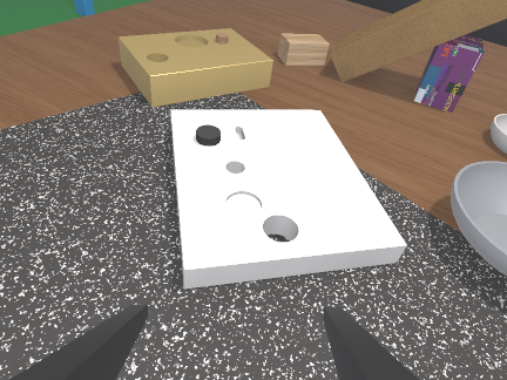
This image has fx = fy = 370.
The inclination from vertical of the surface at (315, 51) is 0°.
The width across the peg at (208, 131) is 23 mm.
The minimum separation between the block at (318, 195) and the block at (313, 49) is 171 mm.
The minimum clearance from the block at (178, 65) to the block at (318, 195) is 48 mm.
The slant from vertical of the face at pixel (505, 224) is 90°.
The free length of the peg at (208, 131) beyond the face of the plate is 8 mm.
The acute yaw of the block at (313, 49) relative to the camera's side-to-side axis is 17°.
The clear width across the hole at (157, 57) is 25 mm.
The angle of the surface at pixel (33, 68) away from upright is 90°.
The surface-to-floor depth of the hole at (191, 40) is 7 mm.
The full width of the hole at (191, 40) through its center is 44 mm.
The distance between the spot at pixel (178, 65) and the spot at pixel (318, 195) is 239 mm.
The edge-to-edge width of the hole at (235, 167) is 17 mm.
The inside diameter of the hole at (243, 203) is 29 mm.
